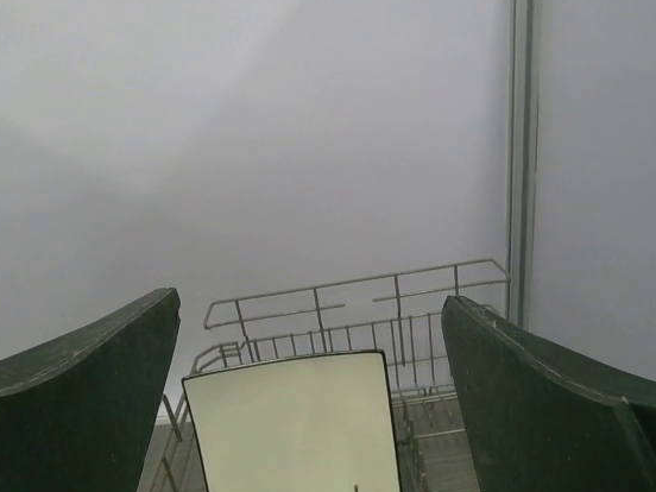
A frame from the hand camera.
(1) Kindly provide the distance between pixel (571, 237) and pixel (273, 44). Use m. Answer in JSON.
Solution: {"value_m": 0.468}
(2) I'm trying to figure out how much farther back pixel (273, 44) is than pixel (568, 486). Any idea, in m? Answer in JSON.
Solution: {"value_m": 0.555}
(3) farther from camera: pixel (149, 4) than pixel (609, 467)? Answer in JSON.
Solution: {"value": true}
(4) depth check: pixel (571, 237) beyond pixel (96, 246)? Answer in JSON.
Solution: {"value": false}
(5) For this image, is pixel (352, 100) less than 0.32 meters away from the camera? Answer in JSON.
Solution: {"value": false}
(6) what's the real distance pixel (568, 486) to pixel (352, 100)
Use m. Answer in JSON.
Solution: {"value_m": 0.634}
